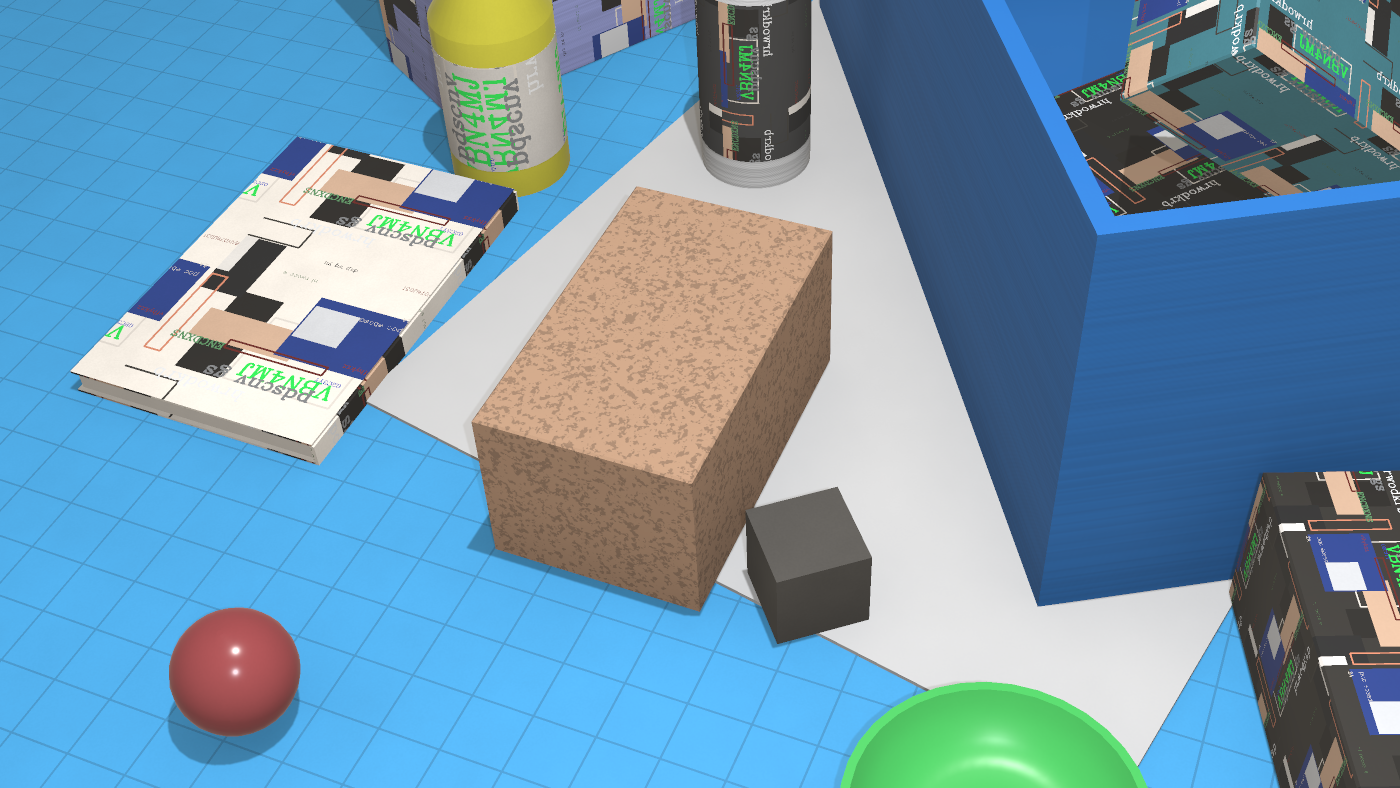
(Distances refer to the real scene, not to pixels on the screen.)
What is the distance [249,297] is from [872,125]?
29.1 cm

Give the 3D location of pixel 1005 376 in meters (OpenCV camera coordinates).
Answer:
(0.109, -0.006, 0.606)

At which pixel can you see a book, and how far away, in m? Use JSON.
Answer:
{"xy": [299, 298], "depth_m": 0.723}

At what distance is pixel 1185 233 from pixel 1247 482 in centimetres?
12.1

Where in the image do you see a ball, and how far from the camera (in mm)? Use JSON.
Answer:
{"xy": [234, 672], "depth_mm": 552}

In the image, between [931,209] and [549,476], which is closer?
[549,476]

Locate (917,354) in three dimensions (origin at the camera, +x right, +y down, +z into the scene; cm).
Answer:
(8.9, -1.6, 69.7)

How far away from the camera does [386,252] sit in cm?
74.2

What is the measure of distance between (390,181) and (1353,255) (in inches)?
17.17

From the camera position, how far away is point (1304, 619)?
519 mm

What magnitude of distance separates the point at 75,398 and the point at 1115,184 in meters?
0.451

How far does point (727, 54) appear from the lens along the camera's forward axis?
73.1 centimetres

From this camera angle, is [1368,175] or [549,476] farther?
[1368,175]

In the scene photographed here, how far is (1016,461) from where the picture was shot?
60.6 centimetres

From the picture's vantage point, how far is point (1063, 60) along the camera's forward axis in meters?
0.837

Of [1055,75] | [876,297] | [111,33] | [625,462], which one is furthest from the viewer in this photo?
[111,33]

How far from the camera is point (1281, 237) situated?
0.495 m

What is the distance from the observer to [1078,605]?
60.3cm

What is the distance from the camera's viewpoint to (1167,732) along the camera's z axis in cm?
56.6
